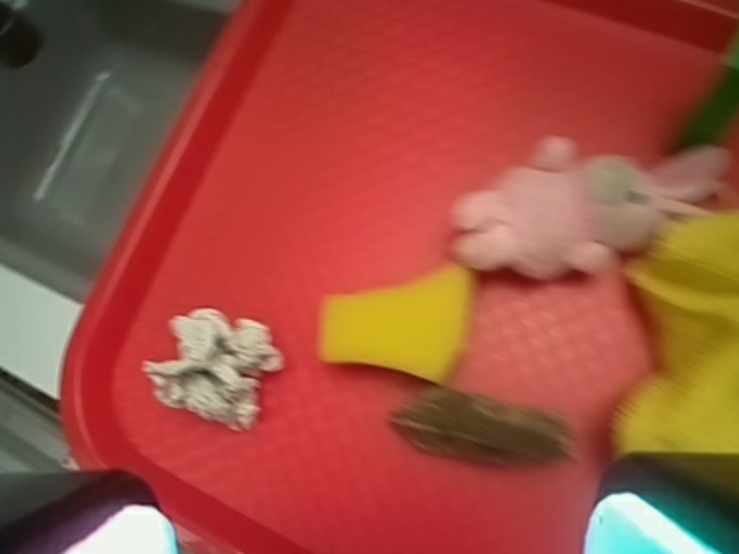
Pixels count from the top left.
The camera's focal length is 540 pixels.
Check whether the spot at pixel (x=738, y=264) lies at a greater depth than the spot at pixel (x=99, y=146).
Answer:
No.
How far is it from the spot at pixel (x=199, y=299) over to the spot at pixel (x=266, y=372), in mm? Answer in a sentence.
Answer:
The spot at pixel (x=199, y=299) and the spot at pixel (x=266, y=372) sit about 48 mm from each other.
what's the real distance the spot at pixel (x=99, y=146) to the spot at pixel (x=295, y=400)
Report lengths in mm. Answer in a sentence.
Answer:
Measured in 3D, the distance from the spot at pixel (x=99, y=146) to the spot at pixel (x=295, y=400) is 206 mm.
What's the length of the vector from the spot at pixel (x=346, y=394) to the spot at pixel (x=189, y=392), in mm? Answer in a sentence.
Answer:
The distance separating the spot at pixel (x=346, y=394) and the spot at pixel (x=189, y=392) is roughly 63 mm.
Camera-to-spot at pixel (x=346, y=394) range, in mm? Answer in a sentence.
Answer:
The image puts the spot at pixel (x=346, y=394) at a depth of 224 mm.
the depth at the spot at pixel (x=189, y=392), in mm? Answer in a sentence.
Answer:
The spot at pixel (x=189, y=392) has a depth from the camera of 203 mm.
